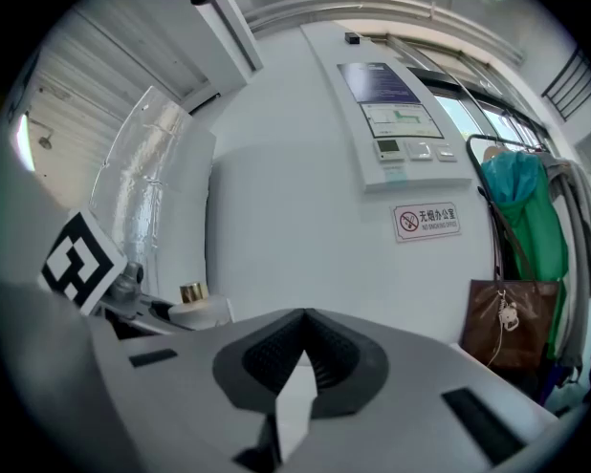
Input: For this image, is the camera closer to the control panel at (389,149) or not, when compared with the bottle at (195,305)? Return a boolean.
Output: False
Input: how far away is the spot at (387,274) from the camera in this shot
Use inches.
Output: The depth is 14.5 inches.
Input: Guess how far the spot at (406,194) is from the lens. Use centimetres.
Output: Its depth is about 38.5 centimetres.
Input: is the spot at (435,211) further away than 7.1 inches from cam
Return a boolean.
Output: True
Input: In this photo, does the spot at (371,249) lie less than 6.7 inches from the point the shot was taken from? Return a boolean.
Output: False
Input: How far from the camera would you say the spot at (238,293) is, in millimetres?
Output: It's 475 millimetres away.
